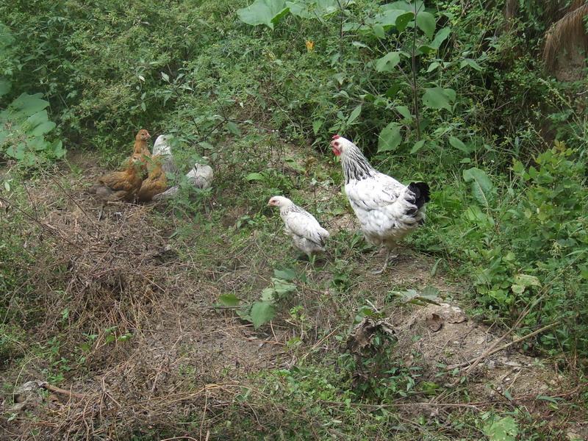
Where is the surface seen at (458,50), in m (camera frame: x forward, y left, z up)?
(8.18, -1.88, 1.95)

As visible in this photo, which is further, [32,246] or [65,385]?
[32,246]

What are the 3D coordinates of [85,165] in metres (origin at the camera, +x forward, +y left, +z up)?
(8.84, 2.58, 0.69)

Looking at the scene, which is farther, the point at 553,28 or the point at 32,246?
the point at 553,28

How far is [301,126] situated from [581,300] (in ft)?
13.9

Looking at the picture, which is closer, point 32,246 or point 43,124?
point 32,246

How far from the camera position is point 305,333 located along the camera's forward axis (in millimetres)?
5688

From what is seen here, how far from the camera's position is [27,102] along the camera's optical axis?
29.7 ft

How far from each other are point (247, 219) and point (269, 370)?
2.42 meters

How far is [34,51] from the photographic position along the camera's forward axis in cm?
919

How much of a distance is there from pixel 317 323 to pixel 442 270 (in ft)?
5.03

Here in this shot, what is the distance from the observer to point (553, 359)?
5309mm

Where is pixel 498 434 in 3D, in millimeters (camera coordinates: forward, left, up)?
(4547, -1304, -1360)

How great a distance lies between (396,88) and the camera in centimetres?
809

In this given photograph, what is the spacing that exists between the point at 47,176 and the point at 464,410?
5.28m

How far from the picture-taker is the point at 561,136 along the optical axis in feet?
24.9

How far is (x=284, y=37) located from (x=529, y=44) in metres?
3.11

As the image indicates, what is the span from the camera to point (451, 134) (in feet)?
25.8

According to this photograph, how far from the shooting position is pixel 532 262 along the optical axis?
5.93m

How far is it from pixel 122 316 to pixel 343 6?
4.52m

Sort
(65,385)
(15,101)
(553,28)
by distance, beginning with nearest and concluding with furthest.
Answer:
1. (65,385)
2. (553,28)
3. (15,101)

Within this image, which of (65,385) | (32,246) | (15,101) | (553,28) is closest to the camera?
(65,385)

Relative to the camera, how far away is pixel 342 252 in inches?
275
